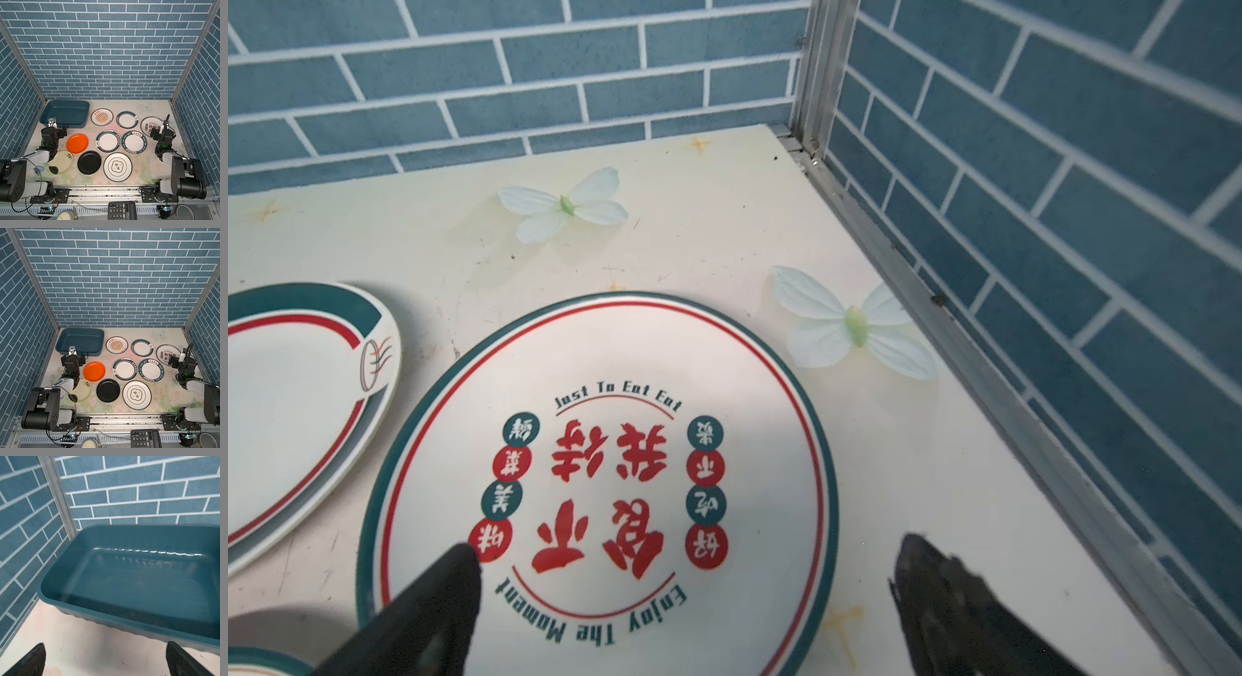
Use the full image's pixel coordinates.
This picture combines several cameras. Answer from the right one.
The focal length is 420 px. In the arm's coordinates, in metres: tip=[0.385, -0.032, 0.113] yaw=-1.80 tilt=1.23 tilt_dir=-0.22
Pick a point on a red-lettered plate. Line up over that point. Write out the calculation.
Red-lettered plate: pixel (610, 458)
Where the gripper would land: (684, 642)
Gap right in the picture ~ -0.036 m
Gap up in the picture ~ 0.072 m
Picture right, in the arm's axes = (cos(yaw), sin(yaw)) = (cos(-1.80), sin(-1.80)) = (-0.227, -0.974)
Picture up, in the arm's axes = (-sin(yaw), cos(yaw)) = (0.974, -0.227)
Move = gap right * picture right + gap up * picture up = -0.036 * (-0.227, -0.974) + 0.072 * (0.974, -0.227) = (0.078, 0.019) m
Goal = tip + move = (0.385, -0.032) + (0.078, 0.019) = (0.463, -0.013) m
Distance to move = sqrt(0.078**2 + 0.019**2) = 0.080 m
Lined up before the move (within 0.02 m)? 0.080 >= 0.02, so no
